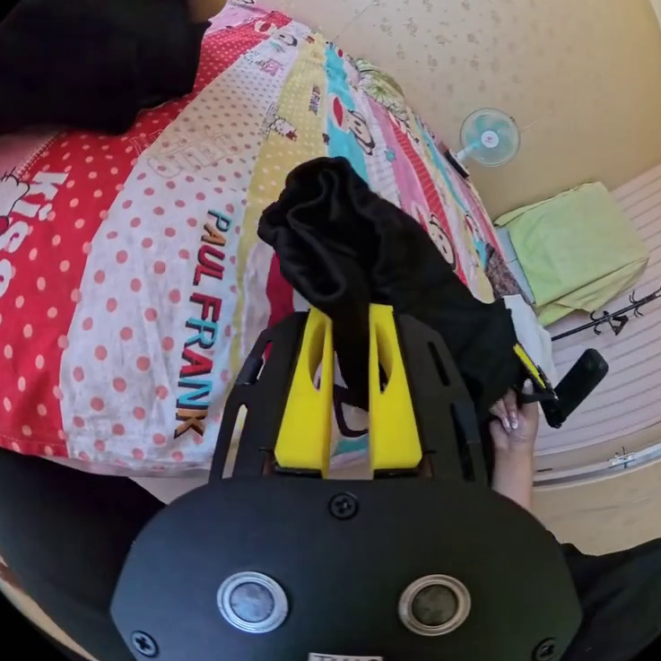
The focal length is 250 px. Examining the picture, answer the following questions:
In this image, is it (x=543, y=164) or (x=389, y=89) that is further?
(x=543, y=164)

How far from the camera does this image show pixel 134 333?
0.132 m

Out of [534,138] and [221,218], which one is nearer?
[221,218]

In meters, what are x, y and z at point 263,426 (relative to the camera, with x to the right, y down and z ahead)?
(-0.020, 0.029, 0.072)

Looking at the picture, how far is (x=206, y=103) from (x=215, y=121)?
1.86 inches

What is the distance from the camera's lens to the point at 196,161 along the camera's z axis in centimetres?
19.4

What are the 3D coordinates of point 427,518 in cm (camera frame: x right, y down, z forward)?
(2.0, 4.2, 4.4)

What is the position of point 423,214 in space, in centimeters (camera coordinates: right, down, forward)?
(22.0, -27.6, 53.7)

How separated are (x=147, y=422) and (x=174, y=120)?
0.972ft

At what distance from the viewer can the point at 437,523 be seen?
1.70 inches

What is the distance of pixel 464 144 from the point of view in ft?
3.503

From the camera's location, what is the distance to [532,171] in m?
1.263

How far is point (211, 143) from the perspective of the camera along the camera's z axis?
211mm

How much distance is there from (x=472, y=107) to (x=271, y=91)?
1.443m

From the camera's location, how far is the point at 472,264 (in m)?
0.648

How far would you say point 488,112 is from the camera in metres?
0.833

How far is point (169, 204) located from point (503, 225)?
238.5 cm

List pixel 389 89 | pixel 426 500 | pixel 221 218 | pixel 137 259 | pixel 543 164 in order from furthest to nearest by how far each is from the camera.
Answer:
1. pixel 543 164
2. pixel 389 89
3. pixel 221 218
4. pixel 137 259
5. pixel 426 500

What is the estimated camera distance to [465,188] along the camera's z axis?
103.5cm

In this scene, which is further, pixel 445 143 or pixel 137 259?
pixel 445 143

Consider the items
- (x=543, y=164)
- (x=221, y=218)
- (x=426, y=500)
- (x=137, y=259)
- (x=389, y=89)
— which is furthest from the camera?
(x=543, y=164)

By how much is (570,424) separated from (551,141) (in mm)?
2204

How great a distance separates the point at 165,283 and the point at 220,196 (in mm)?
100
